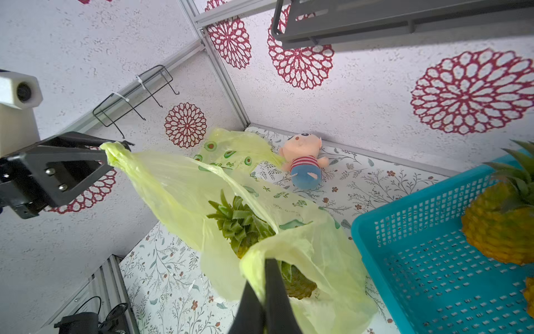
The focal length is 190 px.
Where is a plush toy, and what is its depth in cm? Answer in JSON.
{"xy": [301, 147], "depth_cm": 55.0}
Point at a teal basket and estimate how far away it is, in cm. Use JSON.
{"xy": [447, 290], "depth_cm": 32.5}
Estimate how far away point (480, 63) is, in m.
0.321
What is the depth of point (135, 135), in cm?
64.3
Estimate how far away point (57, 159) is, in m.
0.208
